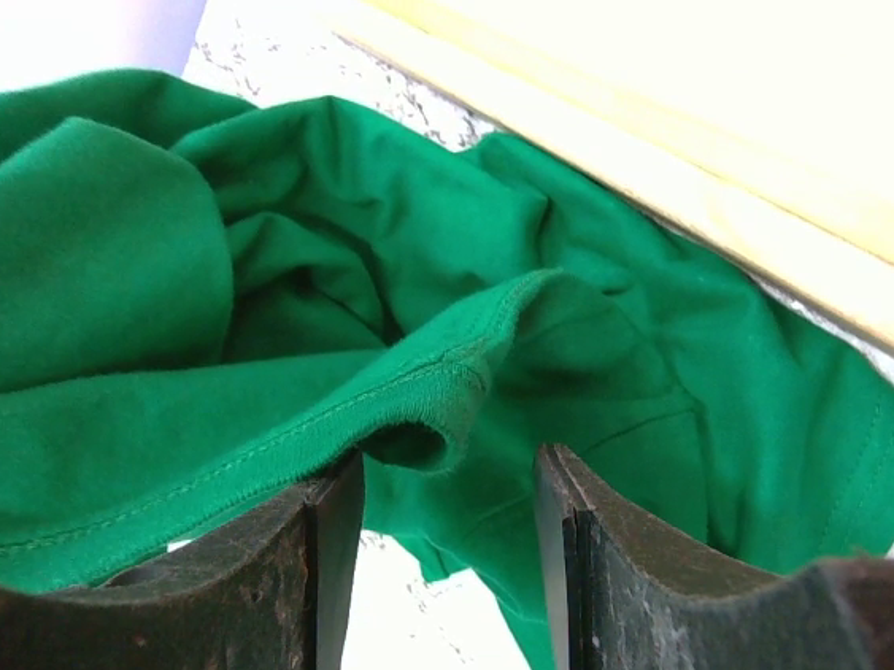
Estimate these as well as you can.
Prompt: distance left right from fingers to the t-shirt at pixel (226, 294)? Tell me briefly.
Response: 7.1 centimetres to the left, approximately.

Prompt: How much distance separates the camera from the t-shirt at pixel (226, 294)? Tell me briefly.
Response: 19.6 centimetres, roughly.

